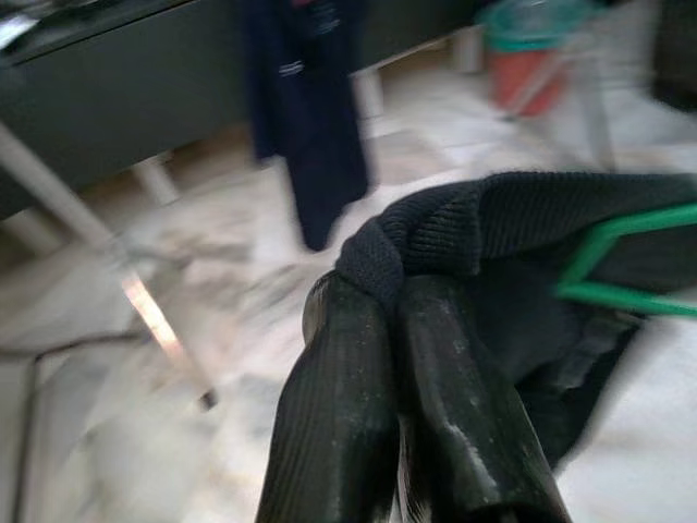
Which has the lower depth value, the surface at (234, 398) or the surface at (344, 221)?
The surface at (234, 398)
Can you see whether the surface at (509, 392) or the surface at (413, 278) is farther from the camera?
The surface at (413, 278)
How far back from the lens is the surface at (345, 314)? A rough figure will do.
Approximately 71 mm
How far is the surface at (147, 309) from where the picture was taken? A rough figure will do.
Approximately 848 mm
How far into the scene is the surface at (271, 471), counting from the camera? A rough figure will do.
Approximately 60 mm
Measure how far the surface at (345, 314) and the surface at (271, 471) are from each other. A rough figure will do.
Approximately 25 mm
